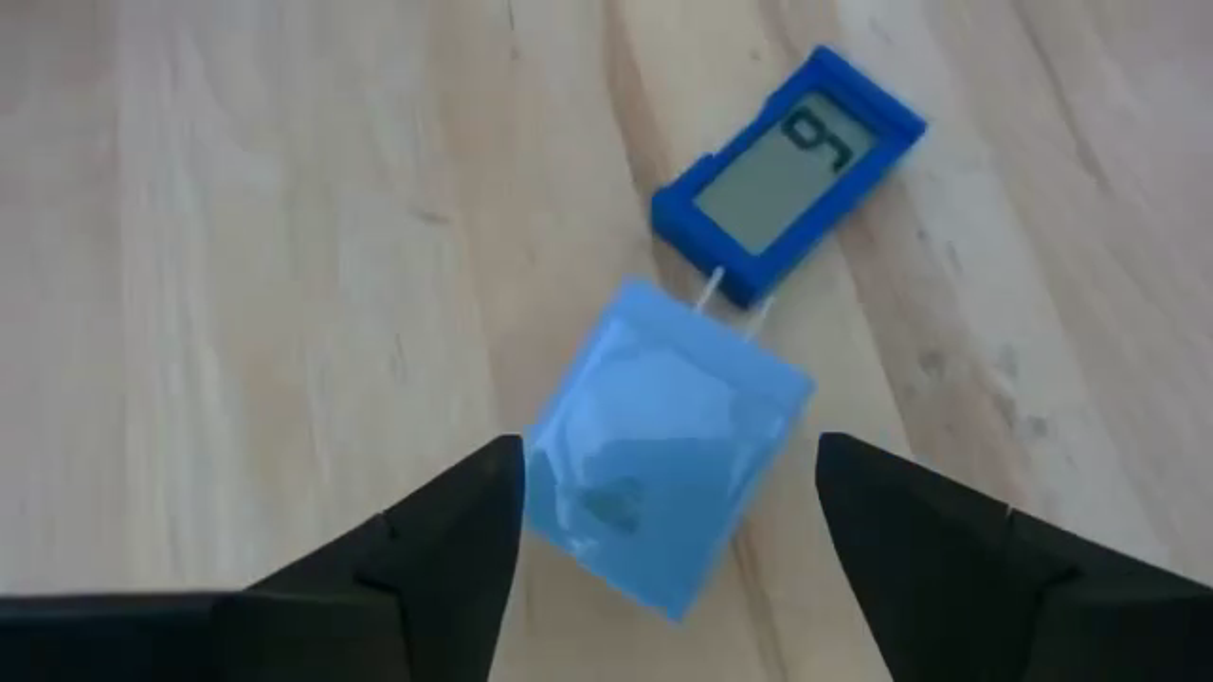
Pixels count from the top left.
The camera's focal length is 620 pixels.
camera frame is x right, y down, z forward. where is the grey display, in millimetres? (43, -43, 150)
